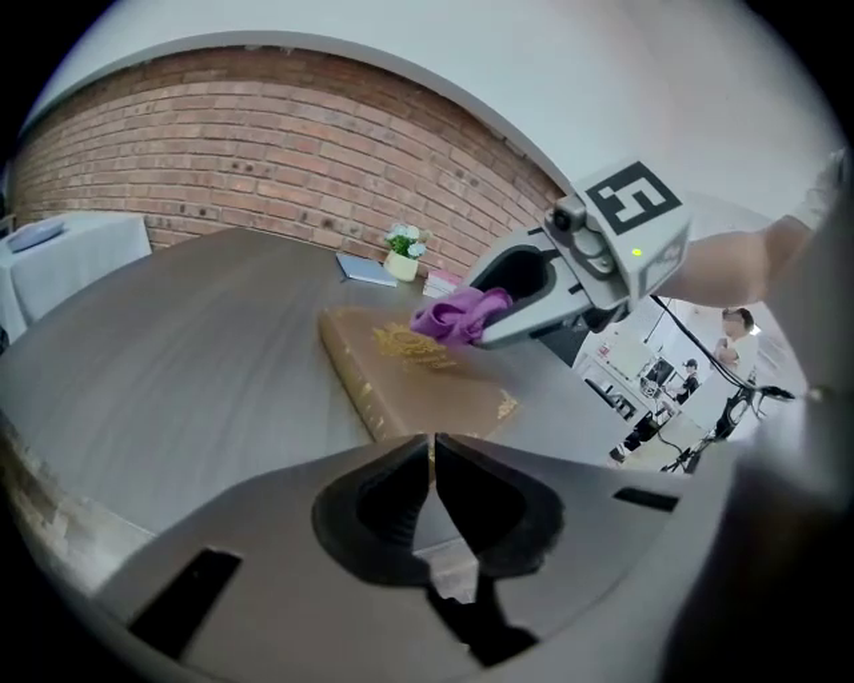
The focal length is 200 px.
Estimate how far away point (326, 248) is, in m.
0.646
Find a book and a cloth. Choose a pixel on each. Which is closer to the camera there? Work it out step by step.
Book: at (400, 367), depth ≈ 18.9 cm
Cloth: at (461, 312), depth ≈ 15.8 cm
Comparison: 15.8 < 18.9
Answer: cloth
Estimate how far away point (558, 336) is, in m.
1.034
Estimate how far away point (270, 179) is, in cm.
46.0
